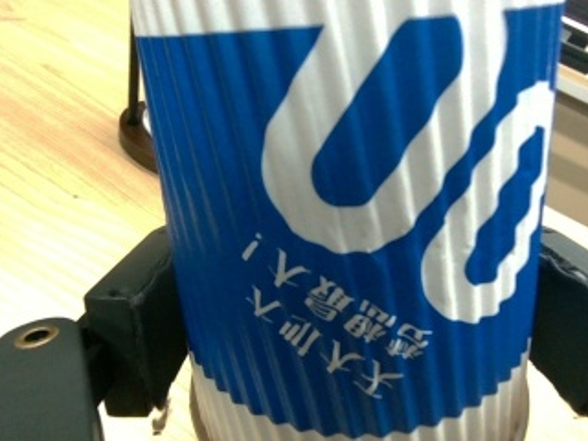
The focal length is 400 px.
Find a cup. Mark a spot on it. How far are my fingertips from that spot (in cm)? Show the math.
Where the fingertips would meet: pixel (348, 243), depth ≈ 11.2 cm
Cup: pixel (351, 212), depth ≈ 4.8 cm
Forward = object depth - fingertip depth = 4.8 - 11.2 = -6.4 cm
Right of the fingertips ≈ -0.5 cm
Down from the fingertips ≈ -0.7 cm
Total distance = √(forward² + right² + down²) = √((-6.4)² + (-0.5)² + (-0.7)²) = 6.5 cm
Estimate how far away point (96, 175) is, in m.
0.233
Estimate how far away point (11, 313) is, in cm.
15.3
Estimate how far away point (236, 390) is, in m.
0.064
